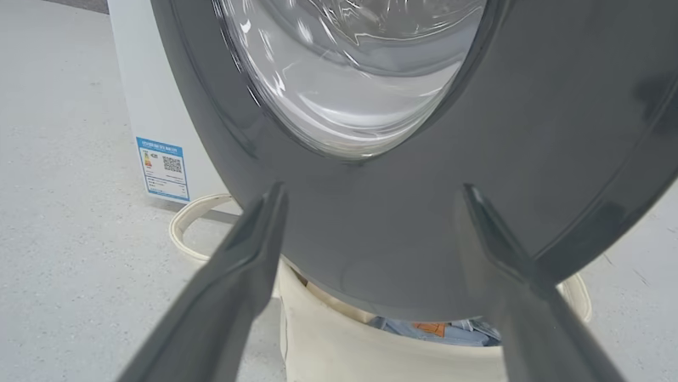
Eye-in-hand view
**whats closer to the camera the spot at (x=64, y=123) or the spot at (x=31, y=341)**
The spot at (x=31, y=341)

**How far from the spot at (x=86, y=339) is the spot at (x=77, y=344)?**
Approx. 0.4 inches

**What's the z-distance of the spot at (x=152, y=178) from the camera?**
Approx. 26.4 inches

